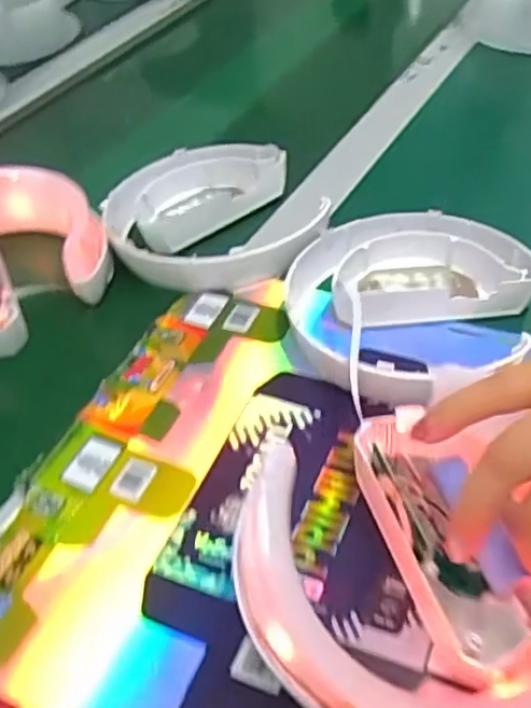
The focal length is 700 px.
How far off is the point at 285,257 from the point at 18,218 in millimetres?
216

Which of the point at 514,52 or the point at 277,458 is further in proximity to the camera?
the point at 514,52

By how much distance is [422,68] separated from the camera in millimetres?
706

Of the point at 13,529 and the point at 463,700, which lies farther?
the point at 13,529

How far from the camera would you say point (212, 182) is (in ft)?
1.886

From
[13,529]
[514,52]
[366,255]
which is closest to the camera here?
[13,529]

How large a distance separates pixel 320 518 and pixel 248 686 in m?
0.089

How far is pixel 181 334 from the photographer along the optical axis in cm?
45.7

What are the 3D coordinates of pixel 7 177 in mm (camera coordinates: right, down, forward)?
(-187, -128, 525)

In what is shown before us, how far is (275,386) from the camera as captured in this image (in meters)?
0.421

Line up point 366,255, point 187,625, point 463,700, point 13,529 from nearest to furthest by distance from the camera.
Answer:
point 463,700 → point 187,625 → point 13,529 → point 366,255

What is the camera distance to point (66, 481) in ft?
1.239

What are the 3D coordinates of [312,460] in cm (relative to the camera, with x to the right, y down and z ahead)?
(2.6, 5.8, 38.1)

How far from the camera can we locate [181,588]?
0.334 metres

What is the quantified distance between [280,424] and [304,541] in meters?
0.075

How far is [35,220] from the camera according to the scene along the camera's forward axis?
1.820 ft

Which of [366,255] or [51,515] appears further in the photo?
[366,255]

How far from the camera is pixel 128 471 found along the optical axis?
0.384 metres

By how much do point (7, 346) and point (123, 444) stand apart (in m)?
0.125

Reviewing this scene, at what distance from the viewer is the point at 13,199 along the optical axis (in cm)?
53.9

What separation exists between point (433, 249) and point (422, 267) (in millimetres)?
14

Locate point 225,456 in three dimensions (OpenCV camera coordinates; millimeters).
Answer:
(-22, 57, 388)

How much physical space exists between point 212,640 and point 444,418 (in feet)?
0.478
